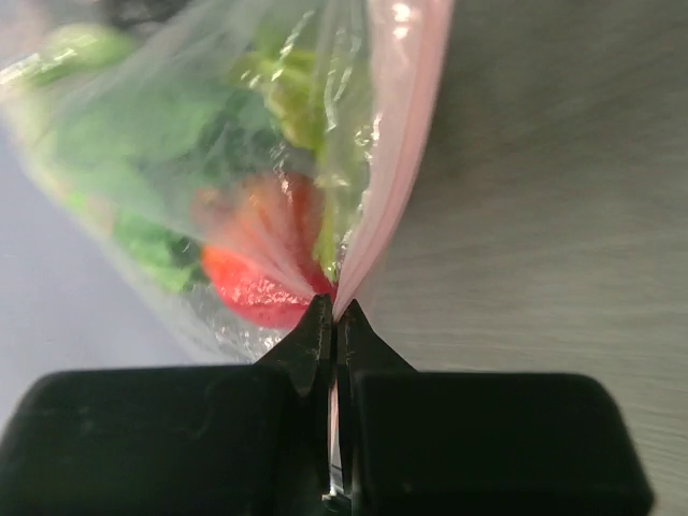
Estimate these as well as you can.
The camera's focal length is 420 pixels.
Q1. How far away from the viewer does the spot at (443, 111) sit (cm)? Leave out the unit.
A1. 18.9

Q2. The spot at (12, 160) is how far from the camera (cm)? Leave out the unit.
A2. 59.5

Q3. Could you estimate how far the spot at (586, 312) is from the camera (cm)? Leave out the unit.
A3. 18.0

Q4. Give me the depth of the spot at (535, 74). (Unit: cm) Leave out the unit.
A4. 15.5

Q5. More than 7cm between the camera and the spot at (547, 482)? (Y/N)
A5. N.

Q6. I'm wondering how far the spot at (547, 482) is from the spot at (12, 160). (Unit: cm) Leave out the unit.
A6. 76.5

